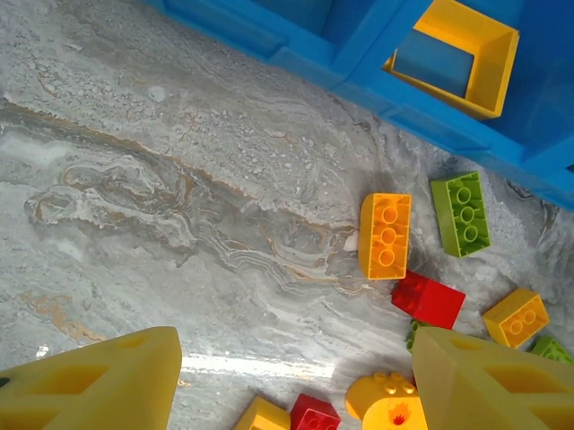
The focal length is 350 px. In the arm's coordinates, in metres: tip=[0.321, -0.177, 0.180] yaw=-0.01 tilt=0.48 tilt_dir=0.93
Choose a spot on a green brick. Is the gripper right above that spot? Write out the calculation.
Green brick: at (463, 213)
Where the gripper would land: (228, 251)
Error right in the picture ~ 0.187 m
Error up in the picture ~ 0.023 m
Picture right, in the arm's axes = (cos(yaw), sin(yaw)) = (cos(-0.01), sin(-0.01)) = (1.000, -0.010)
Picture up, in the arm's axes = (-sin(yaw), cos(yaw)) = (0.010, 1.000)
Move = error right * picture right + error up * picture up = 0.187 * (1.000, -0.010) + 0.023 * (0.010, 1.000) = (0.187, 0.021) m
Goal = tip + move = (0.321, -0.177) + (0.187, 0.021) = (0.508, -0.156) m
Distance to move = sqrt(0.187**2 + 0.021**2) = 0.188 m
Lined up (within 0.02 m)? 0.188 >= 0.02, so no
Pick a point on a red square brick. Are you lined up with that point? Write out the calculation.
Red square brick: at (429, 300)
Where the gripper would land: (228, 251)
Error right in the picture ~ 0.144 m
Error up in the picture ~ -0.041 m
Picture right, in the arm's axes = (cos(yaw), sin(yaw)) = (cos(-0.01), sin(-0.01)) = (1.000, -0.010)
Picture up, in the arm's axes = (-sin(yaw), cos(yaw)) = (0.010, 1.000)
Move = error right * picture right + error up * picture up = 0.144 * (1.000, -0.010) + (-0.041) * (0.010, 1.000) = (0.144, -0.042) m
Goal = tip + move = (0.321, -0.177) + (0.144, -0.042) = (0.465, -0.219) m
Distance to move = sqrt(0.144**2 + (-0.042)**2) = 0.150 m
Lined up (within 0.02 m)? 0.150 >= 0.02, so no
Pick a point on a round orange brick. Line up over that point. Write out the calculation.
Round orange brick: at (390, 403)
Where the gripper would land: (228, 251)
Error right in the picture ~ 0.115 m
Error up in the picture ~ -0.119 m
Picture right, in the arm's axes = (cos(yaw), sin(yaw)) = (cos(-0.01), sin(-0.01)) = (1.000, -0.010)
Picture up, in the arm's axes = (-sin(yaw), cos(yaw)) = (0.010, 1.000)
Move = error right * picture right + error up * picture up = 0.115 * (1.000, -0.010) + (-0.119) * (0.010, 1.000) = (0.114, -0.120) m
Goal = tip + move = (0.321, -0.177) + (0.114, -0.120) = (0.435, -0.297) m
Distance to move = sqrt(0.114**2 + (-0.120)**2) = 0.166 m
Lined up already (within 0.02 m)? 0.166 >= 0.02, so no
